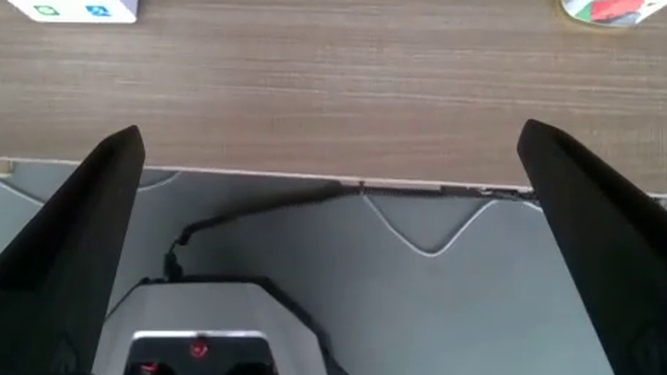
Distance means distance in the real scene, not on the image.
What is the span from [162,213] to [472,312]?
0.70 metres

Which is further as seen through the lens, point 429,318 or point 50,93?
point 429,318

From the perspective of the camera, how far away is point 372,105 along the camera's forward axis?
370 mm

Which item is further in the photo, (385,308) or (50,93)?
(385,308)

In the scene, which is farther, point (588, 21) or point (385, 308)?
point (385, 308)

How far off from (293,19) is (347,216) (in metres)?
0.71

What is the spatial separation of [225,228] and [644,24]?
2.827 ft

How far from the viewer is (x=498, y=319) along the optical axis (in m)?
1.04

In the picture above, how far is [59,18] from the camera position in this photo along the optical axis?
0.36 metres

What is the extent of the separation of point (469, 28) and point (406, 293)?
2.481 feet

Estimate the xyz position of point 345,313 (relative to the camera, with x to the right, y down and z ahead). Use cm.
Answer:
(2.4, 26.8, 104.1)

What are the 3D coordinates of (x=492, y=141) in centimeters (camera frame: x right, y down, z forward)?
(11.7, -3.5, 36.6)

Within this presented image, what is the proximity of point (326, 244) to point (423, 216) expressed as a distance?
218 mm

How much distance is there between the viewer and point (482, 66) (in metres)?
0.37

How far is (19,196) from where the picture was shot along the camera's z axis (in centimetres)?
107.4

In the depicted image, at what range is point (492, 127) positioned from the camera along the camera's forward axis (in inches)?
14.44

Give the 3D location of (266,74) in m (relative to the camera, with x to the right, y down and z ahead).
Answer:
(-0.054, -0.090, 0.374)

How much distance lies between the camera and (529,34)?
0.37 m

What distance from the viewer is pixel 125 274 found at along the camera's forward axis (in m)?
1.06

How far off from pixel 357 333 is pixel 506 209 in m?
0.41

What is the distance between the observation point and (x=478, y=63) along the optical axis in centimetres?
37.0
